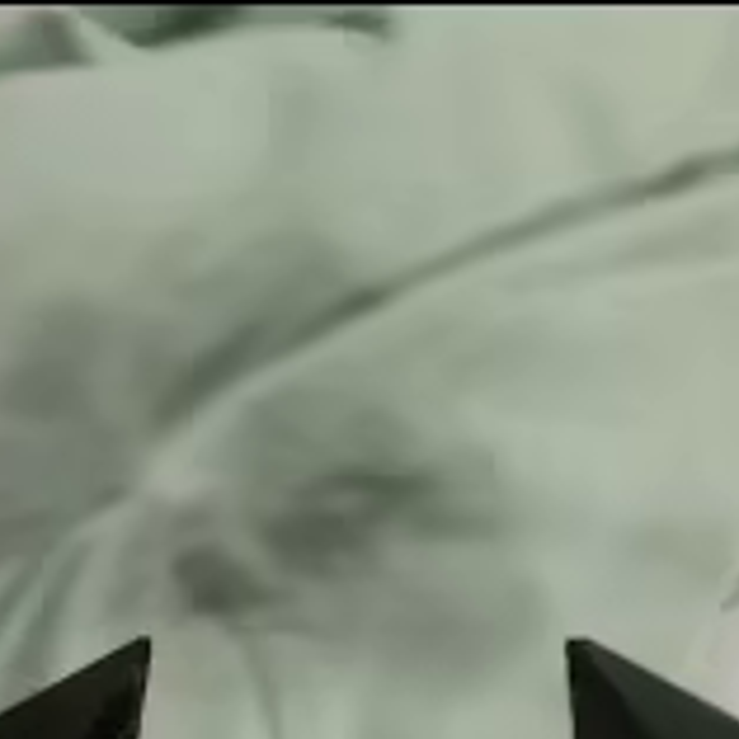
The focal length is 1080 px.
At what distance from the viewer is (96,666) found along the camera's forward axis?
0.173 m

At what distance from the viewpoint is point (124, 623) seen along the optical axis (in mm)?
249

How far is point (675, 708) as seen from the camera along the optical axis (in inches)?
6.20

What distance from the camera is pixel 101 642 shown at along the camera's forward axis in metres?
0.247

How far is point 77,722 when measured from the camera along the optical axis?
15.2cm

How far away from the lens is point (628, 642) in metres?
0.263

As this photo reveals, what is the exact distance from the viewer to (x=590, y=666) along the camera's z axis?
178mm

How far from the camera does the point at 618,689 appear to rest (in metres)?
0.166

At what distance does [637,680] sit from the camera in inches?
6.72
